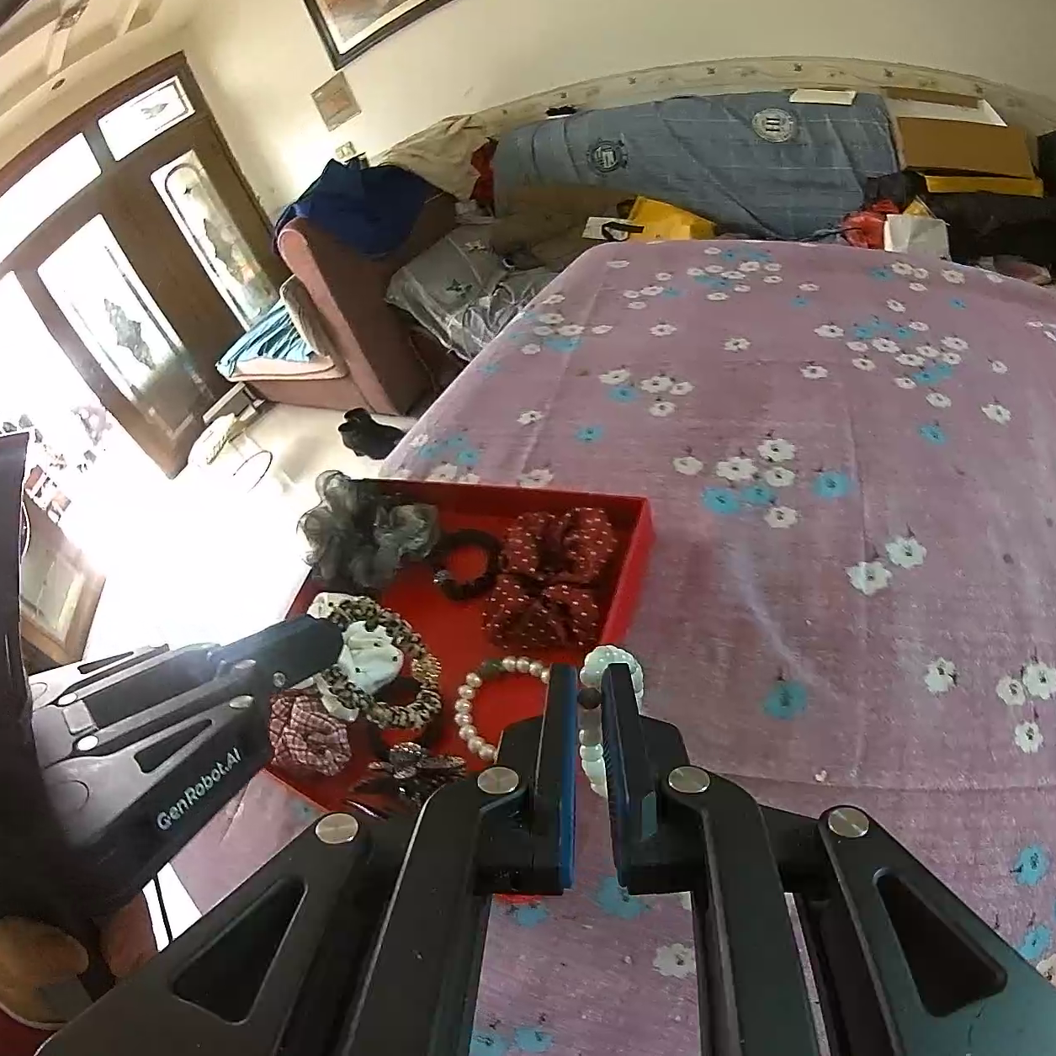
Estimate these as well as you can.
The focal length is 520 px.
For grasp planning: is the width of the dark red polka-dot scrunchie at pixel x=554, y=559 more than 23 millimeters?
yes

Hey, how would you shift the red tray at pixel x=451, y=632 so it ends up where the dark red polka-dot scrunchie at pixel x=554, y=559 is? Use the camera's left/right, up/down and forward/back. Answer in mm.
67 millimeters to the right, then 47 millimeters up, then 10 millimeters back

